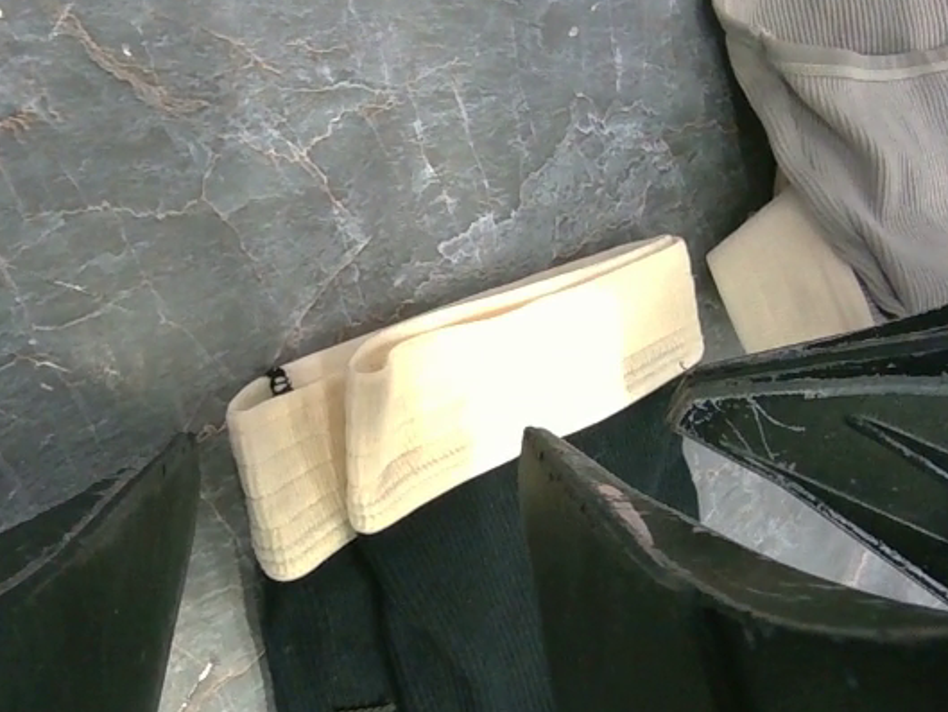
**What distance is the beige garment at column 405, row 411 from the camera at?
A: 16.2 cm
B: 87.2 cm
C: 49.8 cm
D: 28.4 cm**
A

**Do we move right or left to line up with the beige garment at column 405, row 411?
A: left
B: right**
B

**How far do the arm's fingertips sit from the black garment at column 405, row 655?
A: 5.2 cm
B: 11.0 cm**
A

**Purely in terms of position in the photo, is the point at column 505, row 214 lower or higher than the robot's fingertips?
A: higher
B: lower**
A

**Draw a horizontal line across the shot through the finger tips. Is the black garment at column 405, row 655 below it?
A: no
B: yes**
B

